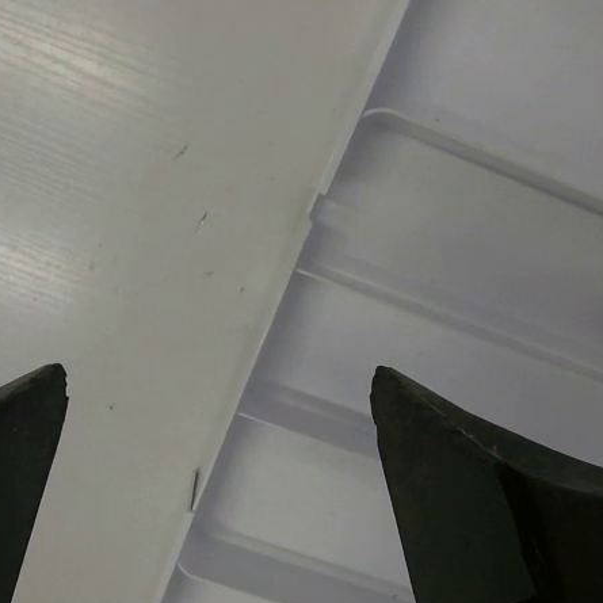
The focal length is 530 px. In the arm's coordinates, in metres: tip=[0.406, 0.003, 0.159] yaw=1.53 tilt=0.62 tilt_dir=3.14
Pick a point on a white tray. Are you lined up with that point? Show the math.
White tray: pixel (479, 259)
Going straight down, the gripper lands at: (236, 278)
Gap right in the picture ≈ 0.128 m
Gap up in the picture ≈ 0.012 m
Picture right, in the arm's axes = (cos(yaw), sin(yaw)) = (cos(1.53), sin(1.53)) = (0.041, 0.999)
Picture up, in the arm's axes = (-sin(yaw), cos(yaw)) = (-0.999, 0.041)
Move = gap right × picture right + gap up × picture up = 0.128 × (0.041, 0.999) + 0.012 × (-0.999, 0.041) = (-0.007, 0.128) m
Target = tip + move = (0.406, 0.003) + (-0.007, 0.128) = (0.399, 0.131) m
Length of the move = √((-0.007)² + 0.128²) = 0.128 m
Lined up (within 0.02 m)? 0.128 ≥ 0.02, so no
